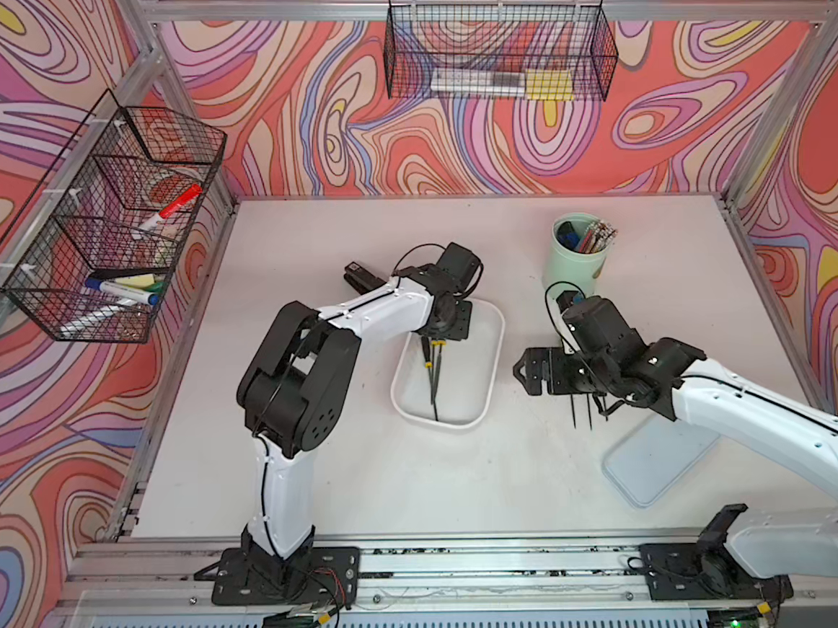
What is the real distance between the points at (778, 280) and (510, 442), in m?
0.679
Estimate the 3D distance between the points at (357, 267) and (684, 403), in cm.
68.0
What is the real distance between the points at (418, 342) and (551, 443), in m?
0.290
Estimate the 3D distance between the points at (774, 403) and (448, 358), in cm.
56.8
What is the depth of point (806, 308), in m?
1.021
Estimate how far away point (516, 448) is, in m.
0.869
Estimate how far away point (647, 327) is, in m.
1.016
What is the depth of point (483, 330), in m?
1.012
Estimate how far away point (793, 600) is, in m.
0.733
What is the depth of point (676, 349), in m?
0.601
